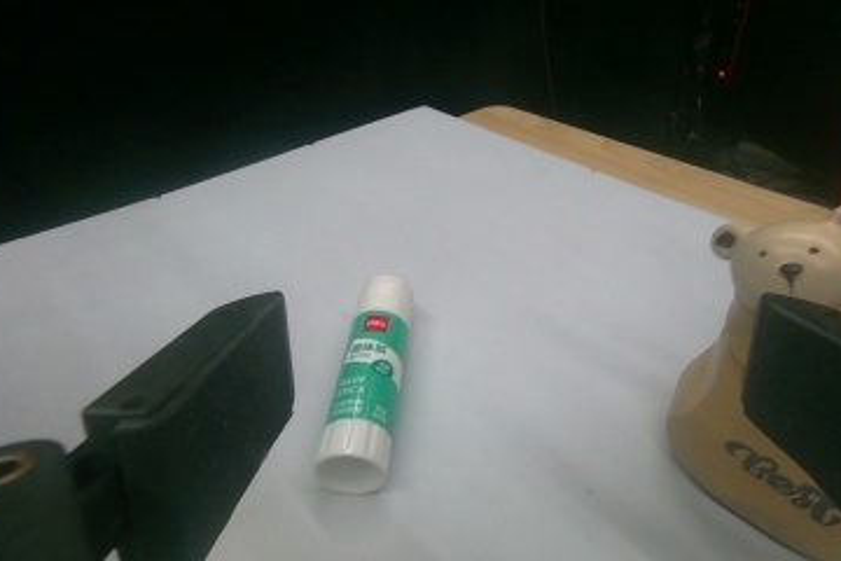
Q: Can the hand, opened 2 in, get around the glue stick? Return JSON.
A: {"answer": true}
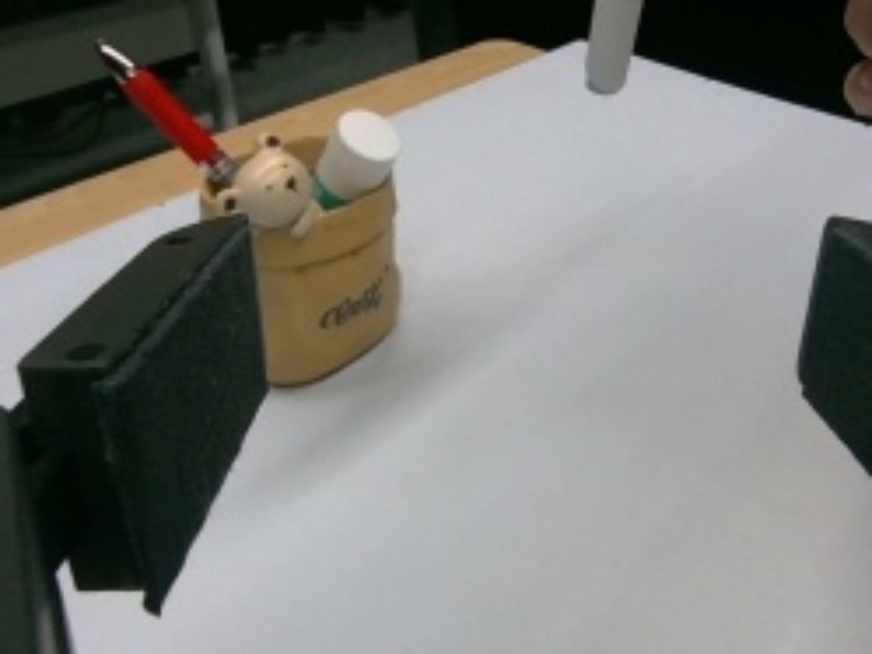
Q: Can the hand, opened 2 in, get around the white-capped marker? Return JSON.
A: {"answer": true}
